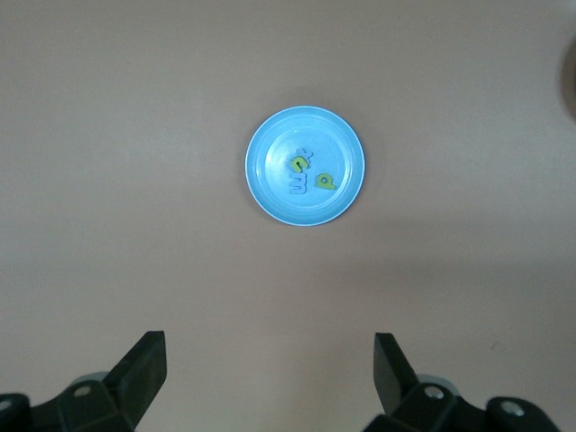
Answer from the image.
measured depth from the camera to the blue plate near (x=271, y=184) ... 0.613 metres
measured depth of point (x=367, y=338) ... 0.642 metres
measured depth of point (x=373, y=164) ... 0.609 metres
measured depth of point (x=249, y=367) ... 0.657 metres
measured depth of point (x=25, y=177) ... 0.631 metres
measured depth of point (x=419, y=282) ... 0.628 metres
